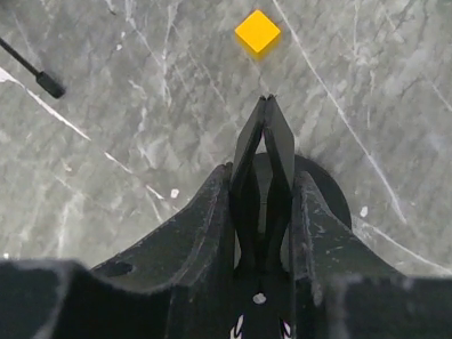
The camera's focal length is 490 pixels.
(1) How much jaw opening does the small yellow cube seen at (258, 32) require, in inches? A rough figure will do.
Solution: Approx. 1 in
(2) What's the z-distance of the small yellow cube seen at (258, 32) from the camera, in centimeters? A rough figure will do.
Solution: Approx. 36 cm
